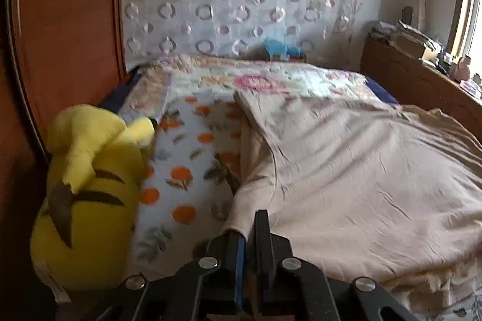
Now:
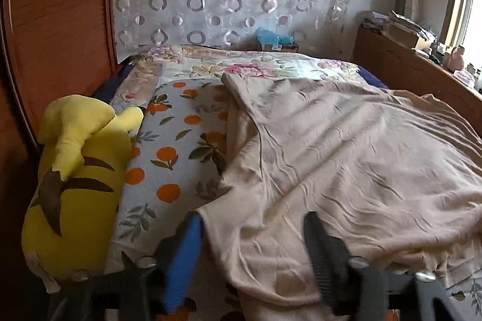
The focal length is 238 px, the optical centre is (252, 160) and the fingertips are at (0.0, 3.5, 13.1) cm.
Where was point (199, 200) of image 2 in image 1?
[215, 222]
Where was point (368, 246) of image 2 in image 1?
[379, 268]
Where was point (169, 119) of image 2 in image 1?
[182, 137]
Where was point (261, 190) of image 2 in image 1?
[275, 209]
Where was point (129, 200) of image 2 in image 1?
[144, 220]
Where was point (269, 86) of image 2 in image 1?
[281, 104]
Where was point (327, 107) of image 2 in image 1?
[338, 125]
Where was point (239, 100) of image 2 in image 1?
[251, 119]
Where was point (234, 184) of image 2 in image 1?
[248, 204]
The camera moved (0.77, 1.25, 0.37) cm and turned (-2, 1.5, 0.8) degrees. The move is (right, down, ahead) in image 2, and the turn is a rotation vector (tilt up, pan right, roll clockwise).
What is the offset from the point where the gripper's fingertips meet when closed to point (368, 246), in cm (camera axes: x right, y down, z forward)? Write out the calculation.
In image 1: (379, 268)
Lens distortion: too large to triangulate
Depth by eye ≈ 15.5 cm
Right of the camera ≈ 8.8 cm
Down from the camera ≈ 6.5 cm
Offset = (right, down, depth) − fingertips = (8.8, 6.5, 15.5) − (0.0, 3.5, 13.1) = (8.8, 3.0, 2.4) cm
Between the fingers? no
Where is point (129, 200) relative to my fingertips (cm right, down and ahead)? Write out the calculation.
In image 1: (144, 220)
Lens distortion: too large to triangulate
Depth by eye ≈ 17.3 cm
Right of the camera ≈ -10.1 cm
Down from the camera ≈ 3.3 cm
Offset = (right, down, depth) − fingertips = (-10.1, 3.3, 17.3) − (0.0, 3.5, 13.1) = (-10.1, -0.2, 4.2) cm
Between the fingers? no
